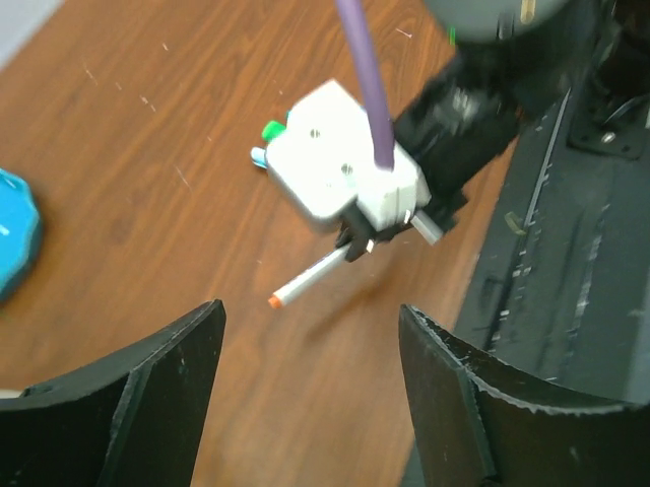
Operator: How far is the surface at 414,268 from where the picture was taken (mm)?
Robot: 393
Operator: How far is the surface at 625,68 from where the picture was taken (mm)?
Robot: 399
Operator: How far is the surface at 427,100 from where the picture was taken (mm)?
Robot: 209
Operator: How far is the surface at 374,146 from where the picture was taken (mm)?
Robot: 140
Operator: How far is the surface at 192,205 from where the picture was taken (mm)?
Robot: 444
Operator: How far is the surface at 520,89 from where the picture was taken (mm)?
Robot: 180
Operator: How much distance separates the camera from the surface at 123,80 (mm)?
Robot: 529
